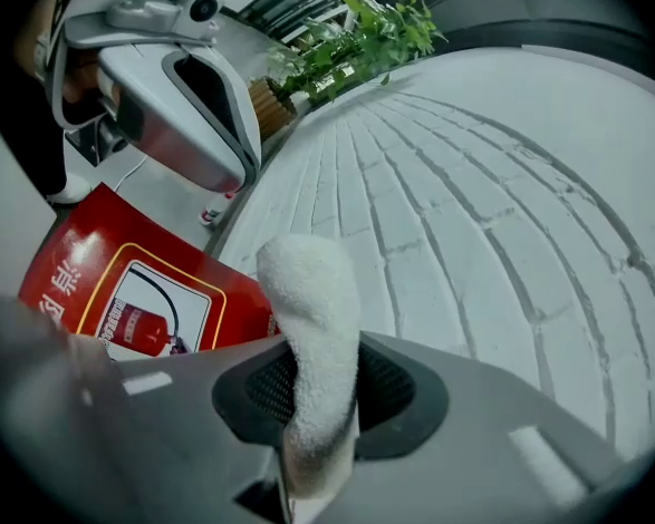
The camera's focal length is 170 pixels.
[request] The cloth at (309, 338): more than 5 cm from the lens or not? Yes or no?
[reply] yes
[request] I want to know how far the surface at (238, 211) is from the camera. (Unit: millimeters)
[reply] 723 mm
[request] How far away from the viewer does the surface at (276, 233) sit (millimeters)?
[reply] 414 mm
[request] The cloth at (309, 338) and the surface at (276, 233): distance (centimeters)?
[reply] 36.7 cm
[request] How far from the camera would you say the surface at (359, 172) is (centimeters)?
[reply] 34.7 cm
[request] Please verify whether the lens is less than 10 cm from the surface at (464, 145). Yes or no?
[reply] no
